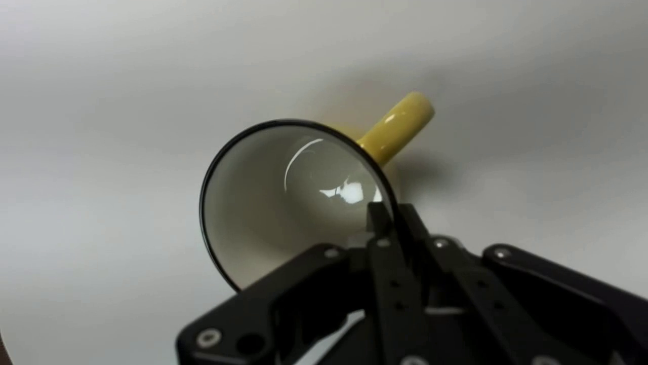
Where along the depth axis is the point at (541, 29), counting from the camera in mm? The depth is 198 millimetres.
What's the z-distance of the cup near (274, 197) from the camera in mm? 213 millimetres or so.
How far is the cup near (274, 197) to the point at (541, 29) in mm? Close to 171 millimetres.
Can you see whether the point at (347, 198) or the point at (25, 330) is farther from the camera? The point at (25, 330), by depth.
What's the camera's distance to the point at (202, 331) in mm? 87 millimetres or so.
So how far away from us is the point at (113, 219) in this picture in mm? That's 306 millimetres.
